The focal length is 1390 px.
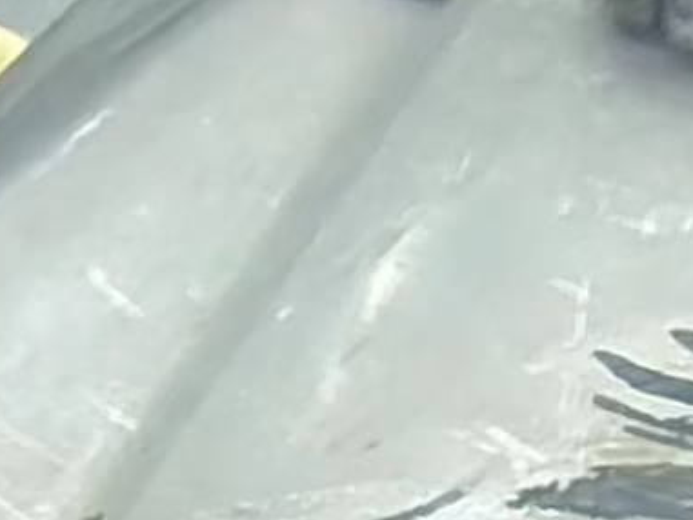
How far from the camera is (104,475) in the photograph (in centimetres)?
54.2

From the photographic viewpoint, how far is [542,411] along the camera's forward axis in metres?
0.52

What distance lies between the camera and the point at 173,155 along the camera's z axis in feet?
2.11

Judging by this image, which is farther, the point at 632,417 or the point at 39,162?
the point at 39,162

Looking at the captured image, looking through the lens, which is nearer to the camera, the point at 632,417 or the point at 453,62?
the point at 632,417

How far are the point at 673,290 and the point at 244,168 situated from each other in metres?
0.20

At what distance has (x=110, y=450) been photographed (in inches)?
21.62

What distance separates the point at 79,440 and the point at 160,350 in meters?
0.05

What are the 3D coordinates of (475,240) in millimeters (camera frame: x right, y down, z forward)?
(54, -8, 579)

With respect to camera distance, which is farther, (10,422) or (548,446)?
(10,422)

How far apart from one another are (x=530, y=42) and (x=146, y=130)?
0.19 meters

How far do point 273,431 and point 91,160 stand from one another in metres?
0.18

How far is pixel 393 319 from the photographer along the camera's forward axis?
0.56m

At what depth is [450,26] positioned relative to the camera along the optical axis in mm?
674

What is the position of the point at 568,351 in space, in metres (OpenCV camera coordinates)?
(0.085, 0.035, 0.530)

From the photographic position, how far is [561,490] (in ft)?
1.62

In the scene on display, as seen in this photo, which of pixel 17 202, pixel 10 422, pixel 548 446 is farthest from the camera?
pixel 17 202

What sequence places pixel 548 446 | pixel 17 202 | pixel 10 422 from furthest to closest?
pixel 17 202 > pixel 10 422 > pixel 548 446

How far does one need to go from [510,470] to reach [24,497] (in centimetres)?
18.3

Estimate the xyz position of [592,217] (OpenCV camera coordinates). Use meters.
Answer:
(0.102, -0.018, 0.573)

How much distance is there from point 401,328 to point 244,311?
6.7 centimetres

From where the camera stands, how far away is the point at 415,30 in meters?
0.68

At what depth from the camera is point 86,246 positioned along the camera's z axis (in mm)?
612
